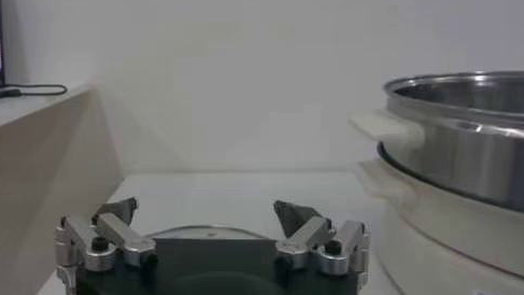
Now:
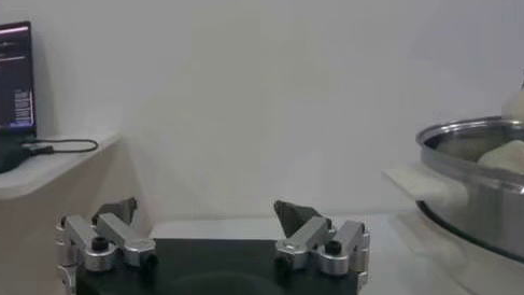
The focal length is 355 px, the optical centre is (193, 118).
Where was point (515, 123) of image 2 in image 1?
[478, 79]
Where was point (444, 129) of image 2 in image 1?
[412, 83]
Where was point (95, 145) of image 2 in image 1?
[64, 90]
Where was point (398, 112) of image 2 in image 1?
[372, 72]
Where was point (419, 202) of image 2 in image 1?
[378, 145]
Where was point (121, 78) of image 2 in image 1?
[94, 25]
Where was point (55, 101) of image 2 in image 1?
[25, 47]
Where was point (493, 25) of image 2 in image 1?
out of view
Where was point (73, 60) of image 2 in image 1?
[45, 4]
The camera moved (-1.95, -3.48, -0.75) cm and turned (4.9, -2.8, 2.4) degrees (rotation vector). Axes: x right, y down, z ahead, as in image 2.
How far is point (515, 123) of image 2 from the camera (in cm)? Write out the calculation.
In image 1: (478, 79)
Lens distortion: too large to triangulate
Estimated depth ≈ 44.3 cm
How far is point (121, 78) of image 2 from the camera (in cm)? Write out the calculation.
In image 1: (94, 25)
Lens distortion: small
With the camera's turn undone = (94, 25) rotated by (-4.9, 2.8, -2.4) degrees = (111, 61)
Parallax in y = 61 − 78 = -17 px
Pixels from centre = 61 − 118 = -57 px
Depth = (focal length × move down − pixels from centre × move ahead) ÷ parallax = (355 × (-3.48) − (-57) × (-0.75)) ÷ (-17) = (-1235.4 − 42.75) ÷ (-17) = -1278.15 ÷ (-17) = 75.2 cm
